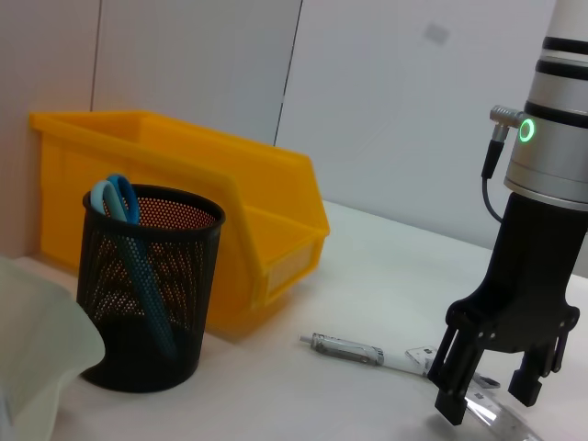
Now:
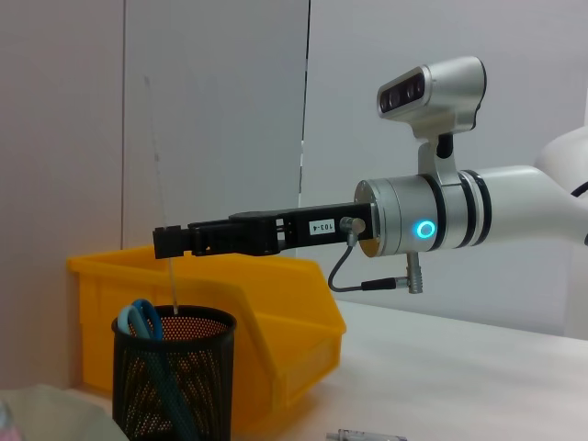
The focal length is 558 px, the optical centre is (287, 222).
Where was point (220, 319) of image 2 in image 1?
[207, 209]
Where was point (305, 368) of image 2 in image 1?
[286, 268]
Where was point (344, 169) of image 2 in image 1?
[340, 55]
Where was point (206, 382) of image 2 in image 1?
[186, 276]
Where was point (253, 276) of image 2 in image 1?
[237, 161]
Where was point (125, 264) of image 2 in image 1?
[95, 128]
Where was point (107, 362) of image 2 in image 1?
[70, 234]
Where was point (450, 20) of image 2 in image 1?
out of view
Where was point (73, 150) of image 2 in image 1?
out of view
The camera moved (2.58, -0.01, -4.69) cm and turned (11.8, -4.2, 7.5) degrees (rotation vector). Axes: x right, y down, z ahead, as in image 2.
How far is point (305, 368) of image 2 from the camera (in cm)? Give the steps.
In image 1: (286, 268)
Lens distortion: small
Without the rotation = (286, 268) rotated by (-11.8, 4.2, -7.5) degrees = (342, 384)
Disparity in x = 342 − 305 = 37 px
Pixels from centre = 342 − 287 = 55 px
Depth = (focal length × move right − pixels from centre × move ahead) ÷ disparity = (558 × 2.58 − 55 × (-4.69)) ÷ 37 = (1439.64 − (-257.95)) ÷ 37 = 1697.59 ÷ 37 = 45.9 cm
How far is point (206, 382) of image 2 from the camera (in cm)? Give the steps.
In image 1: (186, 276)
Lens distortion: small
Without the rotation = (186, 276) rotated by (-11.8, 4.2, -7.5) degrees = (240, 405)
Disparity in x = 240 − 206 = 34 px
Pixels from centre = 240 − 287 = -47 px
Depth = (focal length × move right − pixels from centre × move ahead) ÷ disparity = (558 × 2.58 − (-47) × (-4.69)) ÷ 34 = (1439.64 − 220.43) ÷ 34 = 1219.21 ÷ 34 = 35.9 cm
